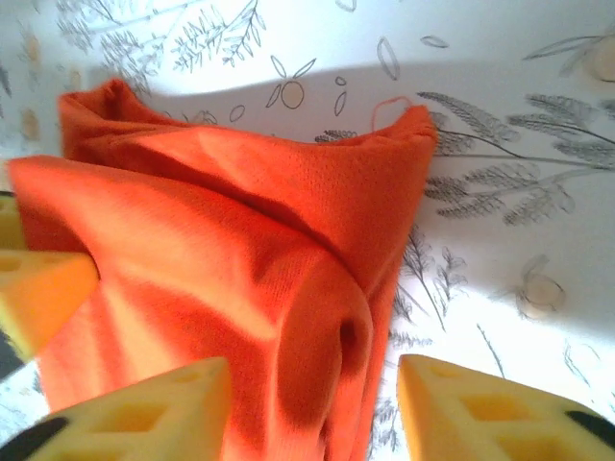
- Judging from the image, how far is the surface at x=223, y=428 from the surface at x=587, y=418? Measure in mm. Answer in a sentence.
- distance from the surface at x=223, y=428 to the surface at x=587, y=418 is roughly 72mm
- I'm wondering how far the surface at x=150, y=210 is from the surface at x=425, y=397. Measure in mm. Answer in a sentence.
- The actual distance between the surface at x=425, y=397 and the surface at x=150, y=210 is close to 96mm.
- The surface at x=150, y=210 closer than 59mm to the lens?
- no
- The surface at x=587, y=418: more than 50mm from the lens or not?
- yes
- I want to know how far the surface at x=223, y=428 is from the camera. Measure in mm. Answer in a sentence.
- Looking through the camera, the surface at x=223, y=428 is about 87mm away.
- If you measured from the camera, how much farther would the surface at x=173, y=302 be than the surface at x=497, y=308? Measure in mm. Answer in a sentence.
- Along the optical axis, the surface at x=173, y=302 is offset behind the surface at x=497, y=308 by 20mm.
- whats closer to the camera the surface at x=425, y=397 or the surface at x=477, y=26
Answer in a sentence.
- In this photo, of the surface at x=425, y=397 and the surface at x=477, y=26, the one closer to the camera is the surface at x=425, y=397.
